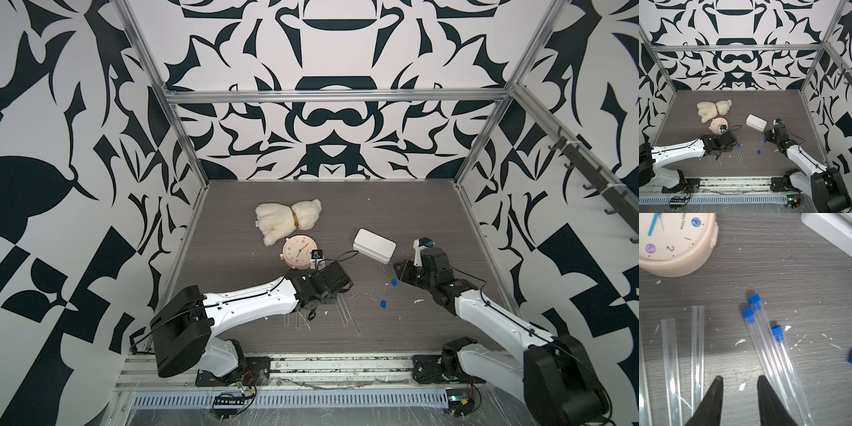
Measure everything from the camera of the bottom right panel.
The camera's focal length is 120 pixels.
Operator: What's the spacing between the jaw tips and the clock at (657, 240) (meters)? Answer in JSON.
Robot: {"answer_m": 0.159}
